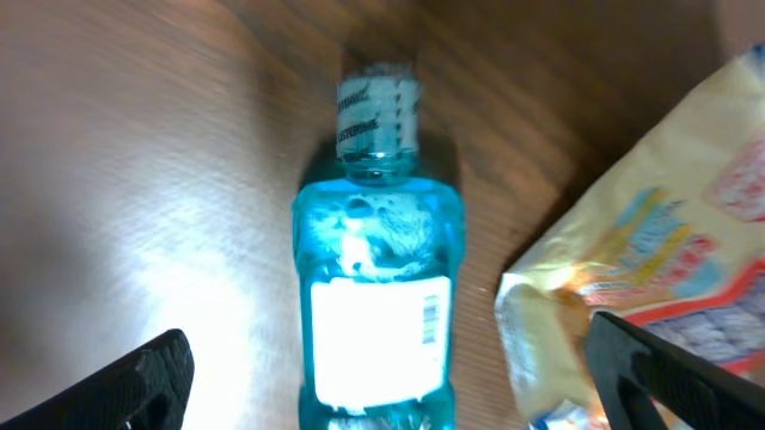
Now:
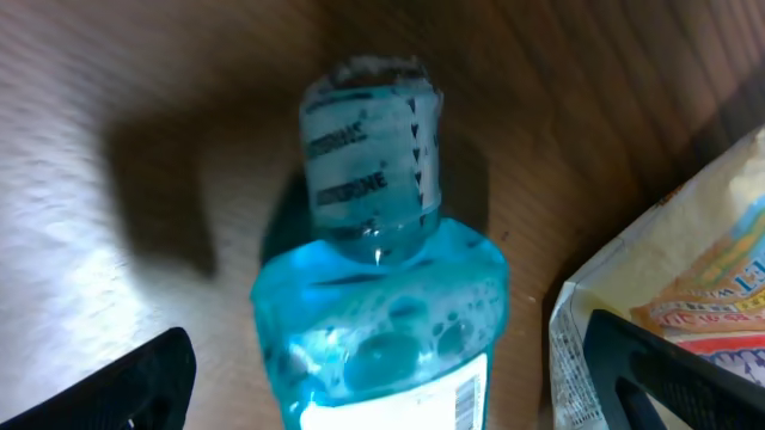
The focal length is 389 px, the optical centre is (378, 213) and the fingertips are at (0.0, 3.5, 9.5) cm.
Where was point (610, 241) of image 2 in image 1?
[537, 240]
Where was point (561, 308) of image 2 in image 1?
[502, 295]
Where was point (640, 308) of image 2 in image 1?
[555, 288]
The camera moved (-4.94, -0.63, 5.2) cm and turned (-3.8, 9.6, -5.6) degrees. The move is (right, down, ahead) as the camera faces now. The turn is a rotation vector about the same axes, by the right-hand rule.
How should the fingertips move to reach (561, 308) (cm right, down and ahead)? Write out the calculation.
Match in image 1: (502, 295)
Lens distortion: small
Without the rotation = (502, 295) rotated by (3.8, -9.6, 5.6) degrees = (425, 274)
Disparity in x = 425 - 561 = -136 px
Pixels from centre = 425 - 378 = 47 px
Depth = (focal length * move right - pixels from centre * move ahead) / disparity = (389 * (-4.94) - 47 * 5.2) / (-136) = (-1921.66 - 244.4) / (-136) = -2166.06 / (-136) = 15.9 cm
Right of the camera = (x - centre x) * depth / focal length = (561 - 378) * 15.9 / 389 = 7.5 cm
Down from the camera = (y - centre y) * depth / focal length = (308 - 213) * 15.9 / 389 = 3.9 cm
From the fingertips = (right, down, depth) - fingertips = (7.5, 3.9, 15.9) - (0.0, 3.5, 9.5) = (7.5, 0.4, 6.4) cm
Would the fingertips close on that exact spot? no
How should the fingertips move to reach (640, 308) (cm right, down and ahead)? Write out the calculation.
Match in image 1: (555, 288)
Lens distortion: small
Without the rotation = (555, 288) rotated by (3.8, -9.6, 5.6) degrees = (474, 271)
Disparity in x = 474 - 640 = -166 px
Pixels from centre = 474 - 378 = 96 px
Depth = (focal length * move right - pixels from centre * move ahead) / disparity = (389 * (-4.94) - 96 * 5.2) / (-166) = (-1921.66 - 499.2) / (-166) = -2420.86 / (-166) = 14.6 cm
Right of the camera = (x - centre x) * depth / focal length = (640 - 378) * 14.6 / 389 = 9.8 cm
Down from the camera = (y - centre y) * depth / focal length = (308 - 213) * 14.6 / 389 = 3.6 cm
From the fingertips = (right, down, depth) - fingertips = (9.8, 3.6, 14.6) - (0.0, 3.5, 9.5) = (9.8, 0.1, 5.1) cm
Would the fingertips close on that exact spot? no
